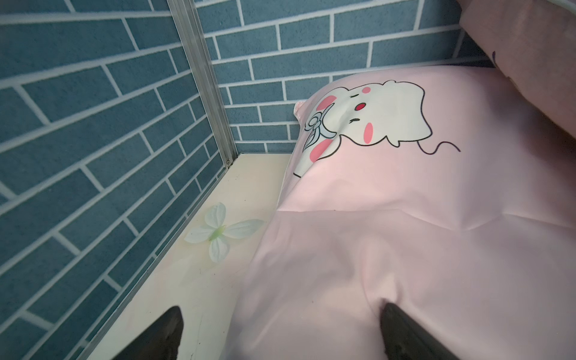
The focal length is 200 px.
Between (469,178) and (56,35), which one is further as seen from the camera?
(56,35)

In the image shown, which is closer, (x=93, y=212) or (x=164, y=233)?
(x=93, y=212)

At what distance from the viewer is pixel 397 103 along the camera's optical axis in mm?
171

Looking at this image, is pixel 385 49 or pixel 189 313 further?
pixel 385 49

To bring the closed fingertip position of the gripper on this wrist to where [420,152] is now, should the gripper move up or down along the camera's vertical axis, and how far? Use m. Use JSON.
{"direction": "up", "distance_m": 0.075}

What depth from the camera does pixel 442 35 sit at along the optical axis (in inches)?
10.94

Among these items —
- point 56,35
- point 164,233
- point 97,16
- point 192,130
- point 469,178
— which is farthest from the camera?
point 192,130

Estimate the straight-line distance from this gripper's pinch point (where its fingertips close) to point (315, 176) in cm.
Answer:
9.0

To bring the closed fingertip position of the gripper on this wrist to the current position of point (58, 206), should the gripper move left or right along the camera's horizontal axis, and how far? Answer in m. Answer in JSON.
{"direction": "left", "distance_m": 0.263}

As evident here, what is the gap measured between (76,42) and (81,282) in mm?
281

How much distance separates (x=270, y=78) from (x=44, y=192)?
1.172ft

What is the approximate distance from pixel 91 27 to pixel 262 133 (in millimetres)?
304

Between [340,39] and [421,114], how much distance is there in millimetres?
234

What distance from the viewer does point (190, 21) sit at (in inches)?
13.22

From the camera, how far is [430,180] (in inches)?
5.31

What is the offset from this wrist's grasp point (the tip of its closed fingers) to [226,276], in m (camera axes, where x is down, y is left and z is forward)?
(0.056, 0.073, 0.167)

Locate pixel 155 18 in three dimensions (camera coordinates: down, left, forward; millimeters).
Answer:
(-265, 211, 333)

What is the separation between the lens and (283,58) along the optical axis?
1.191 feet

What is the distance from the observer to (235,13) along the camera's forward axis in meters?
0.332

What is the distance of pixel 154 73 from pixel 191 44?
84mm

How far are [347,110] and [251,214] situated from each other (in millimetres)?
214

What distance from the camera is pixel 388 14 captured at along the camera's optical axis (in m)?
0.276

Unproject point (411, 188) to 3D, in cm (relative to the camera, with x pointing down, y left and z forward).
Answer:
(0.0, -8.8, 13.7)

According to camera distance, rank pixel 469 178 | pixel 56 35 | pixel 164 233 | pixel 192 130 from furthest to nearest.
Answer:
pixel 192 130 → pixel 164 233 → pixel 56 35 → pixel 469 178

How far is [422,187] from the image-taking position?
0.135 m

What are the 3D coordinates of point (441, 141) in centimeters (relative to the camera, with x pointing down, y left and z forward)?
(-3.2, -11.2, 14.2)

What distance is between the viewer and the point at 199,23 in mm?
349
